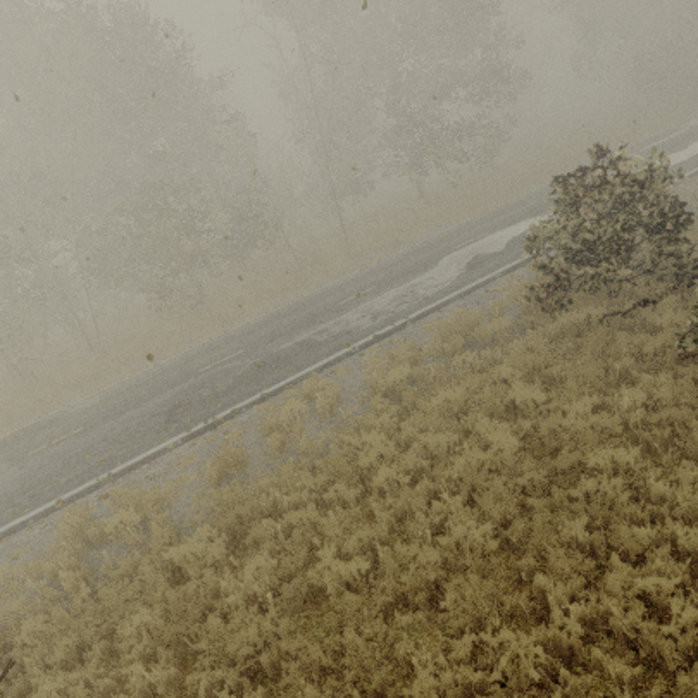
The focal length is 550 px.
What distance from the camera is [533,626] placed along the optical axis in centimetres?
559

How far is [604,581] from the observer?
5360mm

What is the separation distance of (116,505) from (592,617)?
25.3 ft

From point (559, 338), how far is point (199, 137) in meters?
21.3

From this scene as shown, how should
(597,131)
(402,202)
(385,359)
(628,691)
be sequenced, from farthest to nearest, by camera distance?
(597,131) > (402,202) > (385,359) > (628,691)

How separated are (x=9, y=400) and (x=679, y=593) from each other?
22.5 m

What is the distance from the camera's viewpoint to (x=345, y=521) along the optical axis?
23.8ft

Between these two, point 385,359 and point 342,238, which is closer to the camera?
point 385,359

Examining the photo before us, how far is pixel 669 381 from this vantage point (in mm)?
8379

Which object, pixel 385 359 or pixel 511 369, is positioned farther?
pixel 385 359

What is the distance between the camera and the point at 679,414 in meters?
7.48

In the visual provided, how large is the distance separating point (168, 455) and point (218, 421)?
4.50 feet

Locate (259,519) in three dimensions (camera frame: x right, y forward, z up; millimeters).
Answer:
(-1423, 8372, -2692)

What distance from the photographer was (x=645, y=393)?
8.15 m

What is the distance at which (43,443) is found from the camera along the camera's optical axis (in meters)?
14.2

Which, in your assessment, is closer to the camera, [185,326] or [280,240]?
[185,326]

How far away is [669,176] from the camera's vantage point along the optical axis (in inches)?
433

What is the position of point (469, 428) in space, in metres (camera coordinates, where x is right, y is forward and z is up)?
(1.93, 9.02, -1.32)

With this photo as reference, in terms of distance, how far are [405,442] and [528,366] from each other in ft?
8.70

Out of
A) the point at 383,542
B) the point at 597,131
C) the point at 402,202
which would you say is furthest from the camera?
the point at 597,131

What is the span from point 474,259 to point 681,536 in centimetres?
1306

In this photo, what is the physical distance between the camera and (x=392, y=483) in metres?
8.11

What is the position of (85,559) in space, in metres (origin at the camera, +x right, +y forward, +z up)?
(-4.50, 8.84, -3.59)
